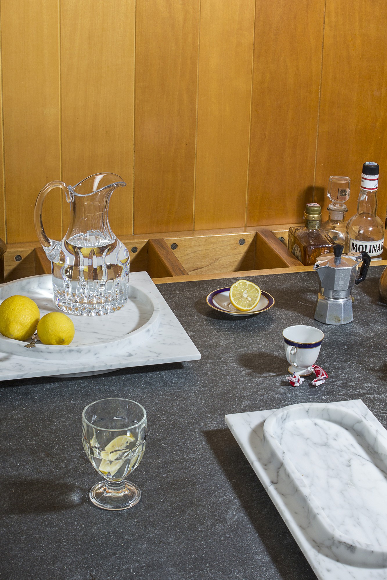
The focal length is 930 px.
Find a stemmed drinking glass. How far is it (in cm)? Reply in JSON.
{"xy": [114, 449], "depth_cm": 121.7}
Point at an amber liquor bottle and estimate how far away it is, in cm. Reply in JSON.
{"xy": [309, 237], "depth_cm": 203.1}
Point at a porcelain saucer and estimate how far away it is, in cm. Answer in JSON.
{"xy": [228, 308], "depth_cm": 170.7}
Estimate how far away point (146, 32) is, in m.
2.057
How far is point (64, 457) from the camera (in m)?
1.311
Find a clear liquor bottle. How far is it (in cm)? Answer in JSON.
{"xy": [366, 217], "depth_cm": 203.6}
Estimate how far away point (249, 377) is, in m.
1.501
